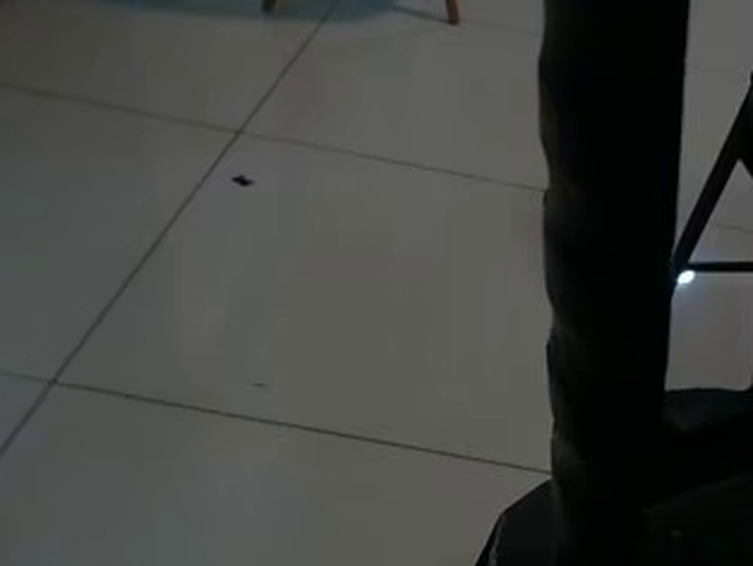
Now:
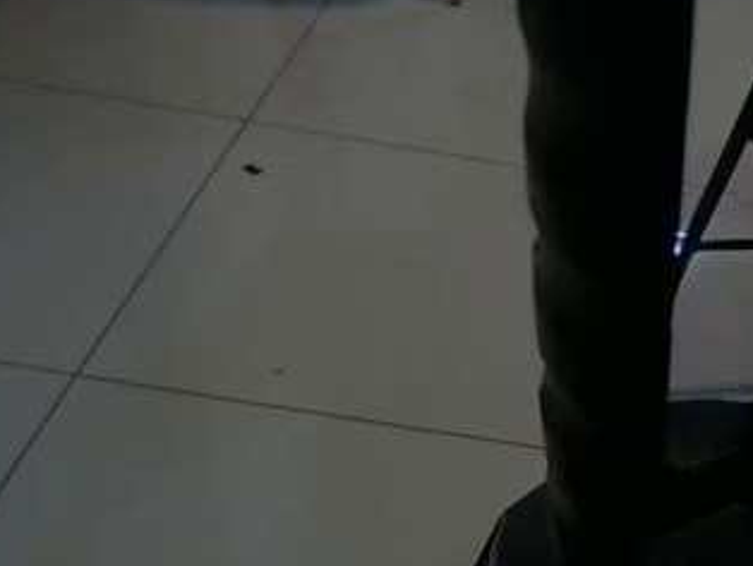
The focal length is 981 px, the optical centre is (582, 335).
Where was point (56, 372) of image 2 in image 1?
[33, 380]
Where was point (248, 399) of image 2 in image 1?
[227, 411]
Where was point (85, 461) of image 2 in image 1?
[58, 470]
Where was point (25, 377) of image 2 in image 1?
[1, 384]
